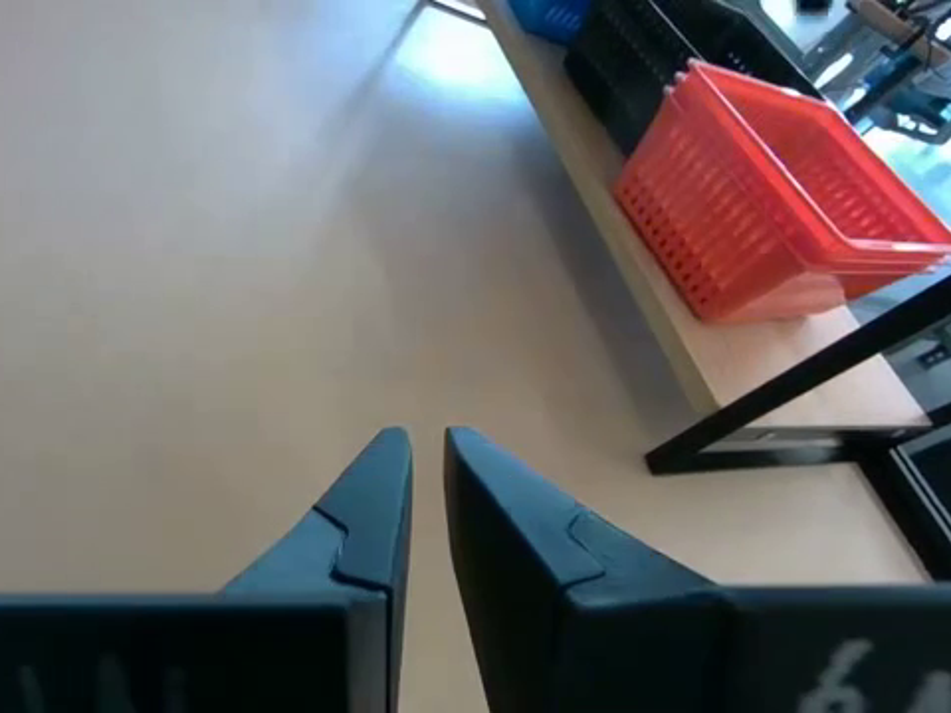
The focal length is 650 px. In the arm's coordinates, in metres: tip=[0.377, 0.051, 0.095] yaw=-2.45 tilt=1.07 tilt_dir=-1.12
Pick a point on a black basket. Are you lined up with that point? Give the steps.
Black basket: at (636, 42)
Going straight down, the gripper lands at: (272, 633)
Gap right in the image ≈ 0.137 m
Gap up in the image ≈ 0.288 m
Image right, in the arm's axes = (cos(yaw), sin(yaw)) = (cos(-2.45), sin(-2.45)) = (-0.770, -0.638)
Image up, in the arm's axes = (-sin(yaw), cos(yaw)) = (0.638, -0.770)
Move = gap right × image right + gap up × image up = 0.137 × (-0.770, -0.638) + 0.288 × (0.638, -0.770) = (0.078, -0.309) m
Goal = tip + move = (0.377, 0.051) + (0.078, -0.309) = (0.455, -0.258) m
Distance to move = √(0.078² + (-0.309)²) = 0.319 m
Lined up (within 0.02 m)? 0.319 ≥ 0.02, so no
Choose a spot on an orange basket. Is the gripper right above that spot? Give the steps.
Orange basket: at (783, 224)
Going straight down, the gripper lands at: (272, 633)
Gap right in the image ≈ 0.158 m
Gap up in the image ≈ 0.142 m
Image right, in the arm's axes = (cos(yaw), sin(yaw)) = (cos(-2.45), sin(-2.45)) = (-0.770, -0.638)
Image up, in the arm's axes = (-sin(yaw), cos(yaw)) = (0.638, -0.770)
Move = gap right × image right + gap up × image up = 0.158 × (-0.770, -0.638) + 0.142 × (0.638, -0.770) = (-0.031, -0.210) m
Goal = tip + move = (0.377, 0.051) + (-0.031, -0.210) = (0.346, -0.159) m
Distance to move = √((-0.031)² + (-0.210)²) = 0.212 m
Lined up (within 0.02 m)? 0.212 ≥ 0.02, so no
